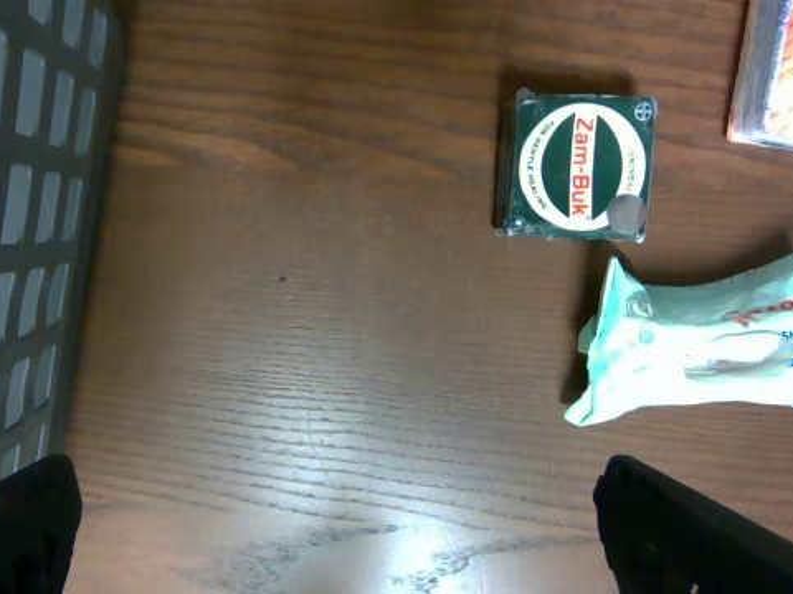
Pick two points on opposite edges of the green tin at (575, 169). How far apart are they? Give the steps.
Real size ≈ 6.1 cm
Opposite edges: (572, 237), (580, 95)
Size in pixels = √((580 − 572)² + (237 − 95)²) = 142 px
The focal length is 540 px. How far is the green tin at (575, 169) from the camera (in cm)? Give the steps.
Depth = focal length × real size / size in pixels = 540 × 6.1 / 142 = 23.2 cm
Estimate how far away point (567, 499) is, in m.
0.276
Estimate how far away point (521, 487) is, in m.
0.277
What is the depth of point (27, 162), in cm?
18.6
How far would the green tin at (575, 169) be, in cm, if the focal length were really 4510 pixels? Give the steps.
Depth = focal length × real size / size in pixels = 4510 × 6.1 / 142 = 193.7 cm
